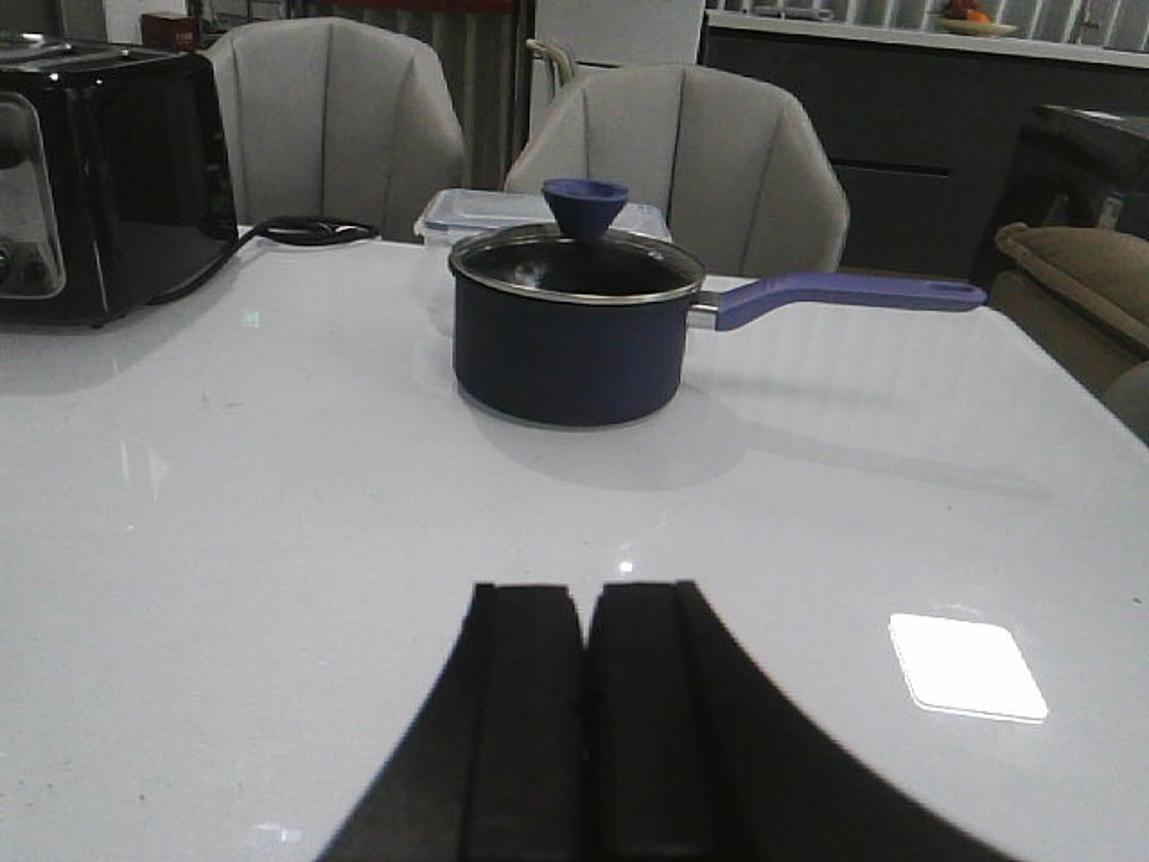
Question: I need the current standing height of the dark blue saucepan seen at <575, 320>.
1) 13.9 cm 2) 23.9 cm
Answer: 1

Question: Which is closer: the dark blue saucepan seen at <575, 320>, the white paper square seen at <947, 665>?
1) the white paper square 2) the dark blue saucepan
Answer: 1

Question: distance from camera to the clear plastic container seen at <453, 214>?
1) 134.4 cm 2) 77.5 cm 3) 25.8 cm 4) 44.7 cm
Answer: 2

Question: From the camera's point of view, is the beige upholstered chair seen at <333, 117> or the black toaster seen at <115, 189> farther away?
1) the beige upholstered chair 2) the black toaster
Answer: 1

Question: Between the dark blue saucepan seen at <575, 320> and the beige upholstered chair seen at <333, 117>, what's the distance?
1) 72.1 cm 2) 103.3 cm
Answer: 2

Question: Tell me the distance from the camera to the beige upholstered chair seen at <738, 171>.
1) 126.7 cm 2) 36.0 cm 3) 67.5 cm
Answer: 1

